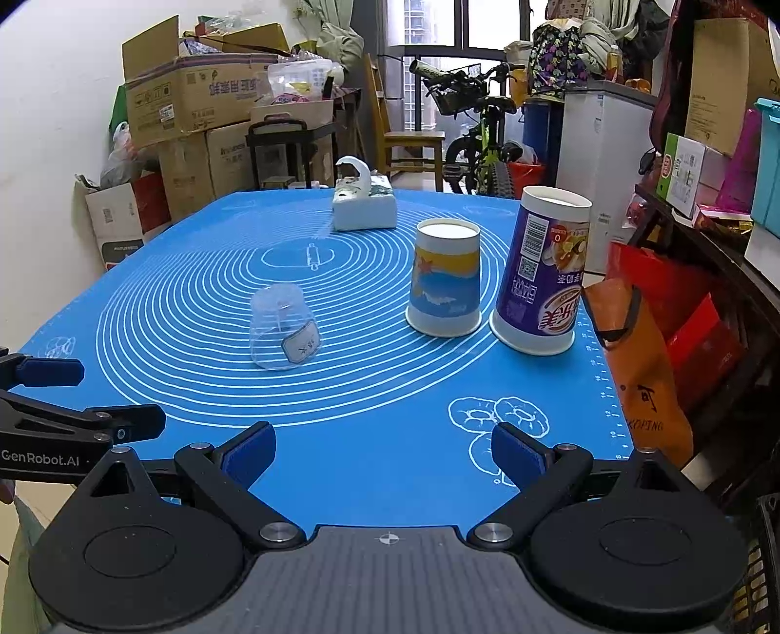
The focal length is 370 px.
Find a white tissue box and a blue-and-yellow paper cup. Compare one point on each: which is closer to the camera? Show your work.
White tissue box: at (364, 205), depth: about 48.2 cm
Blue-and-yellow paper cup: at (445, 278), depth: about 27.9 cm
Comparison: 27.9 < 48.2
Closer: blue-and-yellow paper cup
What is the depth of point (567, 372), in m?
0.266
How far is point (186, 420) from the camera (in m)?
0.235
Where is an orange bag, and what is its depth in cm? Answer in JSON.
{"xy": [639, 361], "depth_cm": 57.7}
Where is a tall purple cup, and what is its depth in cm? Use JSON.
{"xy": [544, 271], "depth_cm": 25.0}
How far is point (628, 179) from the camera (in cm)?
105.5
